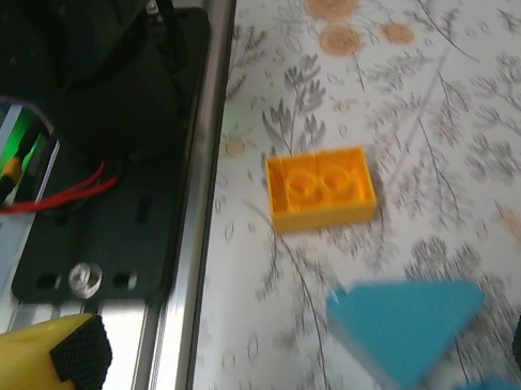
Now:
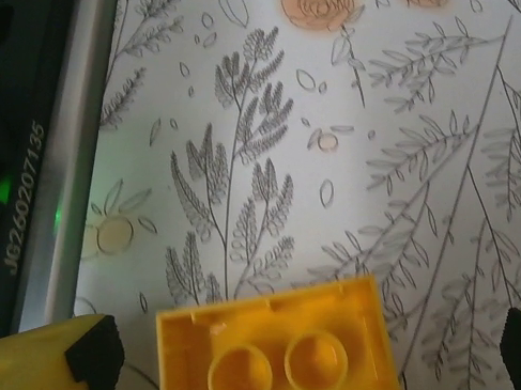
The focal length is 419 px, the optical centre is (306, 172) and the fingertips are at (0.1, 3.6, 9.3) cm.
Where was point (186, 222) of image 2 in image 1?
[270, 142]
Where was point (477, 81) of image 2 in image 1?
[426, 79]
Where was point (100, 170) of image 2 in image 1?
[225, 119]
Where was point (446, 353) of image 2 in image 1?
[402, 199]
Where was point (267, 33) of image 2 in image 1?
[311, 56]
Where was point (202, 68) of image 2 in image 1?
[277, 73]
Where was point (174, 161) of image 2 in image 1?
[264, 115]
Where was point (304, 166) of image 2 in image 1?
[331, 118]
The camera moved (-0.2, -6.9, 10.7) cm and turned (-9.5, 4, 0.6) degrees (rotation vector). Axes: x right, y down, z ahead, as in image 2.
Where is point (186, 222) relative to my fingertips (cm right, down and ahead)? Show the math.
In image 1: (270, 142)
Lens distortion: small
Corrected for the turn = (270, 142) rotated by (9.5, -4, -0.6) degrees = (238, 71)
Shift in y = 71 − 222 = -151 px
Pixels from centre = 71 − 172 = -101 px
Depth = (focal length × move down − pixels from centre × move ahead) / shift = (419 × (-6.9) − (-101) × 10.7) / (-151) = (-2891.1 − (-1080.7)) / (-151) = -1810.4 / (-151) = 12.0 cm
Right of the camera = (x − centre x) × depth / focal length = (186 − 306) × 12.0 / 419 = -3.4 cm
Down from the camera = (y − centre y) × depth / focal length = (222 − 172) × 12.0 / 419 = 1.4 cm
From the fingertips = (right, down, depth) − fingertips = (-3.4, 1.4, 12.0) − (0.1, 3.6, 9.3) = (-3.5, -2.2, 2.7) cm
Between the fingers? no
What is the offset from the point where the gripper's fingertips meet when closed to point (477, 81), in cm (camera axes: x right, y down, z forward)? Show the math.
In image 1: (426, 79)
Lens distortion: small
Corrected for the turn = (426, 79) rotated by (9.5, -4, -0.6) degrees = (399, 4)
Shift in x = 399 − 477 = -78 px
Pixels from centre = 399 − 306 = 93 px
Depth = (focal length × move right − pixels from centre × move ahead) / shift = (419 × (-0.2) − 93 × 10.7) / (-78) = (-83.8 − 995.1) / (-78) = -1078.9 / (-78) = 13.8 cm
Right of the camera = (x − centre x) × depth / focal length = (477 − 306) × 13.8 / 419 = 5.6 cm
Down from the camera = (y − centre y) × depth / focal length = (81 − 172) × 13.8 / 419 = -3.0 cm
From the fingertips = (right, down, depth) − fingertips = (5.6, -3.0, 13.8) − (0.1, 3.6, 9.3) = (5.5, -6.6, 4.5) cm
Between the fingers? no
